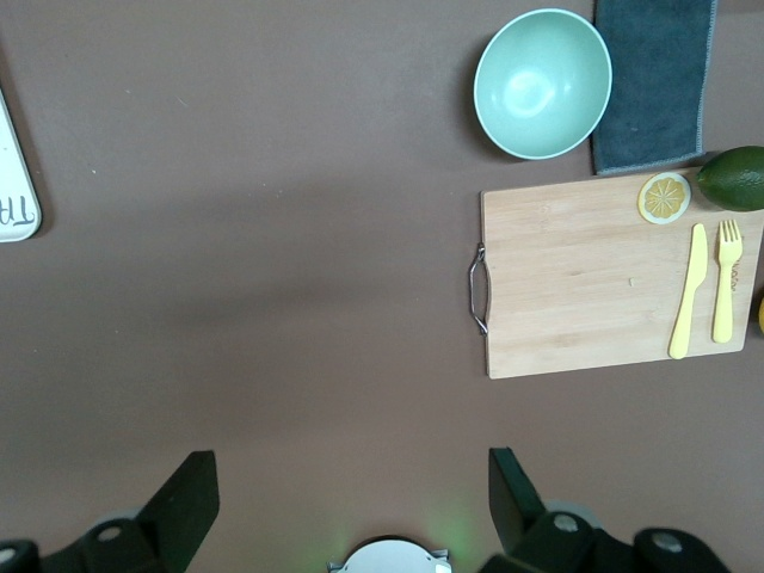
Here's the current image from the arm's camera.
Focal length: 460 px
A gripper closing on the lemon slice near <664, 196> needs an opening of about 5.9 centimetres.
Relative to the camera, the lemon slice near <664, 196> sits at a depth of 51.5 centimetres.
